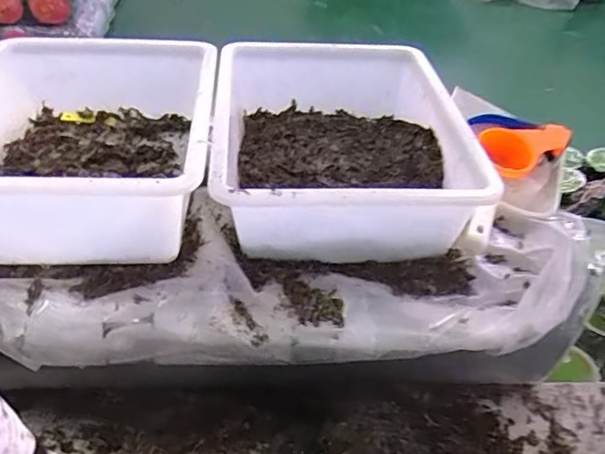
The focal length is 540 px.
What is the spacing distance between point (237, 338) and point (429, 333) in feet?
0.642

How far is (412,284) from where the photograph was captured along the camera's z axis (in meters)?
0.564

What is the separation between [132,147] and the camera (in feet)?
2.331

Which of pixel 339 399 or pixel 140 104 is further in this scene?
pixel 140 104

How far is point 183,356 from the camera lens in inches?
20.99

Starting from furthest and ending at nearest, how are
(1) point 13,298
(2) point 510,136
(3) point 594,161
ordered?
(3) point 594,161, (2) point 510,136, (1) point 13,298

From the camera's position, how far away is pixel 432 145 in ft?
2.166

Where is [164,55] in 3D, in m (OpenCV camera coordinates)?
(-0.190, -0.236, 0.741)

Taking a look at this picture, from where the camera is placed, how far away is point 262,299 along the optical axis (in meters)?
0.533

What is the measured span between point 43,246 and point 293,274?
24.1 cm

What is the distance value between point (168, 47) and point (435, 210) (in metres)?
0.448

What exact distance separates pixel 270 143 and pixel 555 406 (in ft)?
1.594

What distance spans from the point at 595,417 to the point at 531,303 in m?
0.226

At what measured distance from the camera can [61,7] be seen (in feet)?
7.429

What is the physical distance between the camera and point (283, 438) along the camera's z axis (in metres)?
0.604

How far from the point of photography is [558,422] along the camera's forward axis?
655mm

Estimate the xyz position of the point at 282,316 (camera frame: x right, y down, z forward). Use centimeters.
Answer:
(-2.0, 8.7, 52.6)

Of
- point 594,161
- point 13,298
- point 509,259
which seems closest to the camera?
point 13,298

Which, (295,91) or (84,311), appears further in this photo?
(295,91)

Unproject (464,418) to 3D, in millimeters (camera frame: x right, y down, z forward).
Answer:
(190, 223, 631)

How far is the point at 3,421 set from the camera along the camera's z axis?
348mm

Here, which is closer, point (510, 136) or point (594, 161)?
point (510, 136)

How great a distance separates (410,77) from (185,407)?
0.511m
